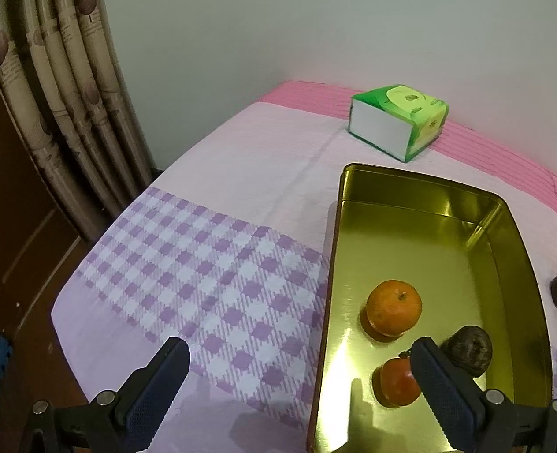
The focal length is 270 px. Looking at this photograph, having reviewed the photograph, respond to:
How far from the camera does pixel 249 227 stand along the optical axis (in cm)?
25.4

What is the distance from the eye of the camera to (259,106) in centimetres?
43.8

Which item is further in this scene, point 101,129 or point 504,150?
point 101,129

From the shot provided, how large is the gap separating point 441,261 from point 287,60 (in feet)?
1.66

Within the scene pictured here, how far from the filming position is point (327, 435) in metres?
0.14

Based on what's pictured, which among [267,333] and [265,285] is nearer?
[267,333]

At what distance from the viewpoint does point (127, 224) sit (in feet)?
0.90

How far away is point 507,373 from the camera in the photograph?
0.14 meters

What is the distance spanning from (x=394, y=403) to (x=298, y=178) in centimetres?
23.9

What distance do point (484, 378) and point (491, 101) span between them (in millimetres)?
459

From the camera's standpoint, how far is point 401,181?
235 mm

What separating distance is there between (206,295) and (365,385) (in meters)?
0.14

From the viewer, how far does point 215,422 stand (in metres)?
0.15

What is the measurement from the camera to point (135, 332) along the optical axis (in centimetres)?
19.3

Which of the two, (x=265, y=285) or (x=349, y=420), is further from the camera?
(x=265, y=285)

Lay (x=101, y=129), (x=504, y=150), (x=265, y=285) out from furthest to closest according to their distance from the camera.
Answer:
(x=101, y=129) → (x=504, y=150) → (x=265, y=285)

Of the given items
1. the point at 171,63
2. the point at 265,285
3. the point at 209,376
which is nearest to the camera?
the point at 209,376

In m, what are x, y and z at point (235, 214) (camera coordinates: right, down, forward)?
(-0.043, -0.012, 0.268)

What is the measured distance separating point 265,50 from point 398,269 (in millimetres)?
537

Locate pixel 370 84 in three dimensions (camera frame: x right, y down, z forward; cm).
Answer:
(17.2, -28.5, 46.2)

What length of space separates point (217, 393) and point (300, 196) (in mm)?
199

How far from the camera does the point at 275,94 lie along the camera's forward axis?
471mm

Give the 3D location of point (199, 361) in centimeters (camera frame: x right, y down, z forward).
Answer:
(-6.0, 9.7, 17.6)
